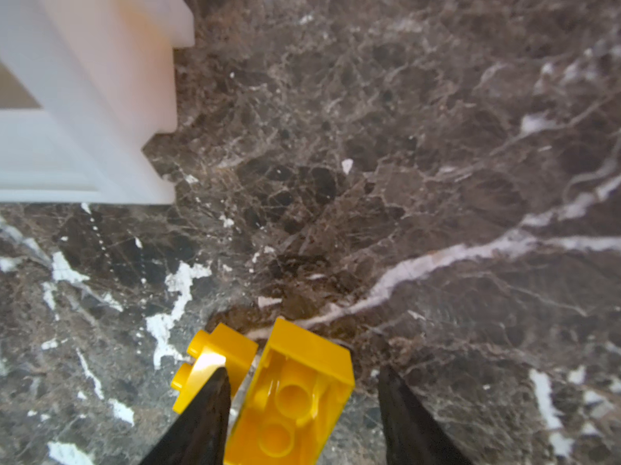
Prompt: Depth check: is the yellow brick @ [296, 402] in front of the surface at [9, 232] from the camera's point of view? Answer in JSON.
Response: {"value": true}

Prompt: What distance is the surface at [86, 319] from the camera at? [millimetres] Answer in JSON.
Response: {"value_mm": 114}

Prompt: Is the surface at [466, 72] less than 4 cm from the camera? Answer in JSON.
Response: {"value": false}

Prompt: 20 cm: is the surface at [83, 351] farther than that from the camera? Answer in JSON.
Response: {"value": false}

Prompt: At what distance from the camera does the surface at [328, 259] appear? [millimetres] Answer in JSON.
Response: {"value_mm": 105}

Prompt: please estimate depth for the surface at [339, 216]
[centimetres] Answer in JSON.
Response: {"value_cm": 10.3}

